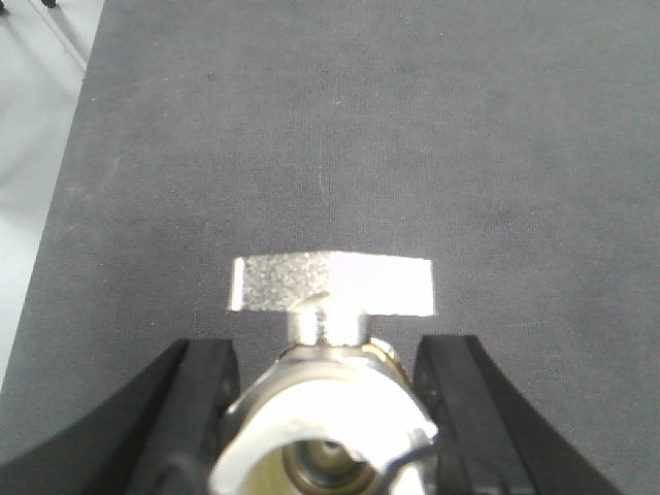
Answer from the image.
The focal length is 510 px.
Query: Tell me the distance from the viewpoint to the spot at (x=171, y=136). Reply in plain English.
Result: Somewhere near 0.480 m.
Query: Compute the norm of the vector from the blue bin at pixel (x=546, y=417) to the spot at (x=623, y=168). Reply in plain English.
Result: I can't find the blue bin in this picture.
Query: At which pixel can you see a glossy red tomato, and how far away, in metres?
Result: This photo doesn't show any glossy red tomato.
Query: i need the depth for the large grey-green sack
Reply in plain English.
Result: I can't answer that: there isn't a large grey-green sack in the photo.
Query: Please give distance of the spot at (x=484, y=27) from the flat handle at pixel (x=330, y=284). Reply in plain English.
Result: Approximately 0.490 m.
